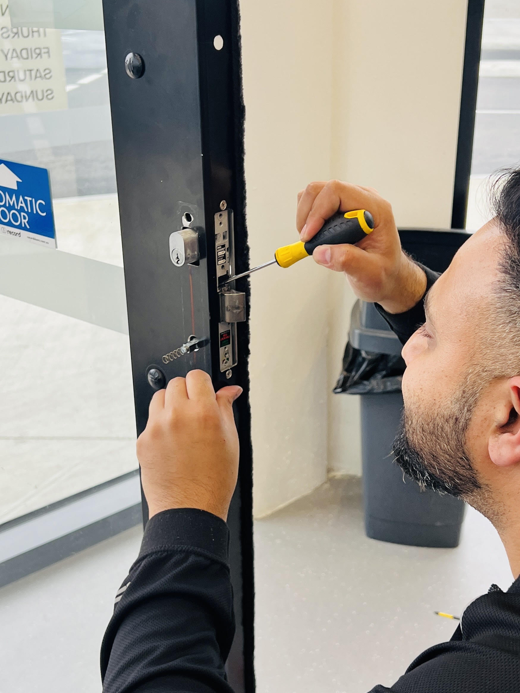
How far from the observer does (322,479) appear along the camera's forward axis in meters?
2.83

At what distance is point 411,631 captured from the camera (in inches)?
84.4

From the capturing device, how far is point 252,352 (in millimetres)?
2387

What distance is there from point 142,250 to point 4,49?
1.09 ft

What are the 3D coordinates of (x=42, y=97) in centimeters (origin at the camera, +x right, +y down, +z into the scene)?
(-27, -32, 112)

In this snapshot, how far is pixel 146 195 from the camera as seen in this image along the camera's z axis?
101 centimetres

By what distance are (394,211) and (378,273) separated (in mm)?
1445

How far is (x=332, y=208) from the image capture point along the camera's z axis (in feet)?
3.54

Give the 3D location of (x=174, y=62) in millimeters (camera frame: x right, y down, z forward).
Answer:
(-87, -294, 902)

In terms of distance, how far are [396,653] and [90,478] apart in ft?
3.48

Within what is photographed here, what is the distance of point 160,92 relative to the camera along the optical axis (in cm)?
93

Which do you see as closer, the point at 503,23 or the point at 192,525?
the point at 192,525

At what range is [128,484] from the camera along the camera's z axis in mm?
1318

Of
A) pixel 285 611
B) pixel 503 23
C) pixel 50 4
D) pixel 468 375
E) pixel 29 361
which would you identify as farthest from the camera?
pixel 503 23

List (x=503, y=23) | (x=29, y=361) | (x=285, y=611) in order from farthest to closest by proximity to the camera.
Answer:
(x=503, y=23)
(x=285, y=611)
(x=29, y=361)

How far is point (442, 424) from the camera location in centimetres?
83

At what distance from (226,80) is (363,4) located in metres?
1.59

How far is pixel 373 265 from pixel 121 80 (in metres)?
0.40

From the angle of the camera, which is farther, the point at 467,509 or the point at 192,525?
the point at 467,509

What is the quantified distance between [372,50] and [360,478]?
4.41 ft

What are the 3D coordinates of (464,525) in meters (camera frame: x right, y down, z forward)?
(0.64, 0.55, 2.63)

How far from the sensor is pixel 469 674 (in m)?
0.66

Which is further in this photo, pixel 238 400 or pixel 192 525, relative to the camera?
pixel 238 400
